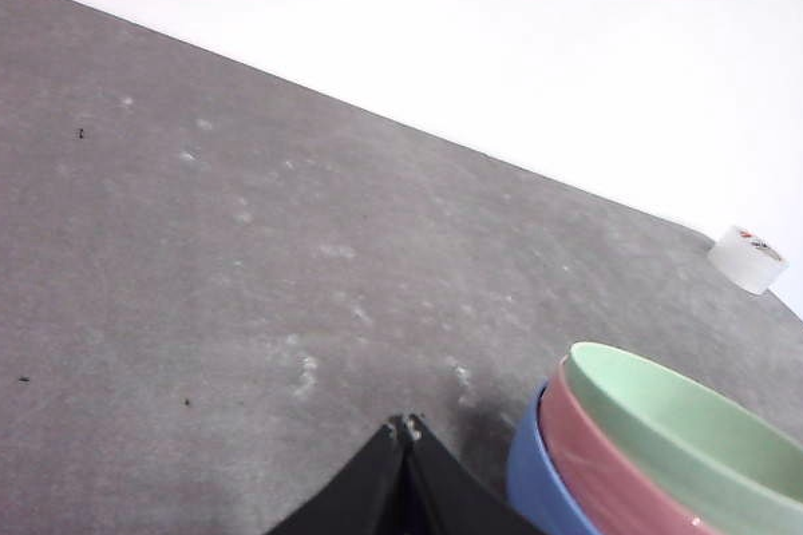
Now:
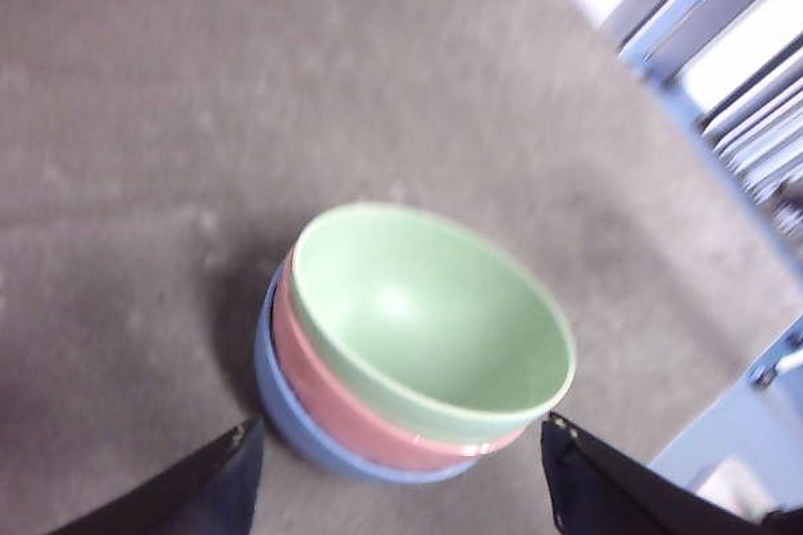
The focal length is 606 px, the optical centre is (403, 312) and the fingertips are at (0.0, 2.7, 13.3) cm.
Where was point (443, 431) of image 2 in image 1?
[731, 515]
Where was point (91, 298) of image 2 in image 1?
[374, 398]
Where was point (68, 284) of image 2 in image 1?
[360, 384]
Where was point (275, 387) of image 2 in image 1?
[542, 474]
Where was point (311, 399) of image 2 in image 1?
[580, 470]
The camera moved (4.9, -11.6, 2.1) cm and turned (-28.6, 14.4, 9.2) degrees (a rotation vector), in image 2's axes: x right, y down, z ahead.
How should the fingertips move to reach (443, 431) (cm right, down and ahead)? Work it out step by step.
Match in image 1: (731, 515)
Lens distortion: small
Without the rotation = (731, 515) rotated by (28.6, -14.4, -9.2) degrees = (550, 162)
Disparity in y = 162 - 431 = -269 px
Pixels from centre = 162 - 312 = -150 px
Depth = (focal length * move down - pixels from centre * move ahead) / disparity = (606 * (-11.6) - (-150) * 2.1) / (-269) = (-7029.6 - (-315)) / (-269) = -6714.6 / (-269) = 25.0 cm
Right of the camera = (x - centre x) * depth / focal length = (443 - 403) * 25.0 / 606 = 1.7 cm
Down from the camera = (y - centre y) * depth / focal length = (431 - 312) * 25.0 / 606 = 4.9 cm
From the fingertips = (right, down, depth) - fingertips = (1.7, 4.9, 25.0) - (0.0, 2.7, 13.3) = (1.7, 2.2, 11.7) cm
Would the fingertips close on that exact spot? no
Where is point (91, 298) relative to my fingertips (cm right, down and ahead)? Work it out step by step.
Match in image 1: (374, 398)
Lens distortion: small
Without the rotation = (374, 398) rotated by (28.6, -14.4, -9.2) degrees = (197, 99)
Disparity in y = 99 - 298 = -199 px
Pixels from centre = 99 - 312 = -213 px
Depth = (focal length * move down - pixels from centre * move ahead) / disparity = (606 * (-11.6) - (-213) * 2.1) / (-199) = (-7029.6 - (-447.3)) / (-199) = -6582.3 / (-199) = 33.1 cm
Right of the camera ~ -16.9 cm
Down from the camera ~ -0.7 cm
From the fingertips = (right, down, depth) - fingertips = (-16.9, -0.7, 33.1) - (0.0, 2.7, 13.3) = (-16.9, -3.4, 19.8) cm
Would the fingertips close on that exact spot? no
